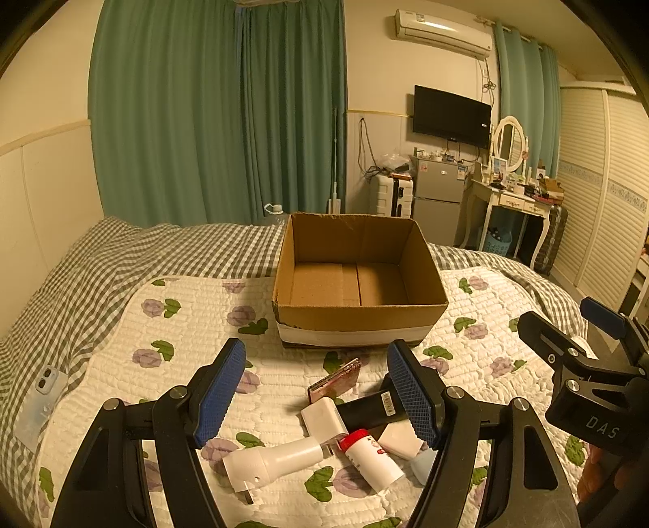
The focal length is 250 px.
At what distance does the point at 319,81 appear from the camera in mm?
1671

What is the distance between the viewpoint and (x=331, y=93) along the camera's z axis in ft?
5.72

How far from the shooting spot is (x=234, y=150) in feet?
6.12

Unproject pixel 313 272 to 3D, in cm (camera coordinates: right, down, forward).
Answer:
(-0.2, -0.9, 45.3)

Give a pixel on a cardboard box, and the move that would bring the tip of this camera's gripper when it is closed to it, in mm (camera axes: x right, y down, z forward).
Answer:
[358, 279], offset (79, -31, 314)

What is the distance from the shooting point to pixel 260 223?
169.0 cm

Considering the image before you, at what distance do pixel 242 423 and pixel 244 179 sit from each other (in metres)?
2.27

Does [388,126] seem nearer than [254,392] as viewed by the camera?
No

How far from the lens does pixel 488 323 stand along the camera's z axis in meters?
0.36

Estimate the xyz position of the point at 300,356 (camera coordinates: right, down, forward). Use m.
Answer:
(-0.020, 0.112, 0.343)

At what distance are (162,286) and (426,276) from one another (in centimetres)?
45.8

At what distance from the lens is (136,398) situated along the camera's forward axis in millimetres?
227

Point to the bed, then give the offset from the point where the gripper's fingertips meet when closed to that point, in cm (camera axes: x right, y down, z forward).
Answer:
(121,251), offset (-46.1, -9.6, 33.3)

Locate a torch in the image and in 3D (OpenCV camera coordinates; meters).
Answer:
(271,462), at (-0.040, 0.173, 0.185)

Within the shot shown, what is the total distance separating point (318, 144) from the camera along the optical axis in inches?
78.82

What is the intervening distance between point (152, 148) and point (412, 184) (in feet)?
5.49

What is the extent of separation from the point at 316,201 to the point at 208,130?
3.937ft

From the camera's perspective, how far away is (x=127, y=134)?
0.78 m

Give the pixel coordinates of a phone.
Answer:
[37,402]

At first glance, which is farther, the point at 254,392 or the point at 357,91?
the point at 357,91

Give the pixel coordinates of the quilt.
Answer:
(195,324)

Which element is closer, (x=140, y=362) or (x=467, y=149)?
(x=140, y=362)
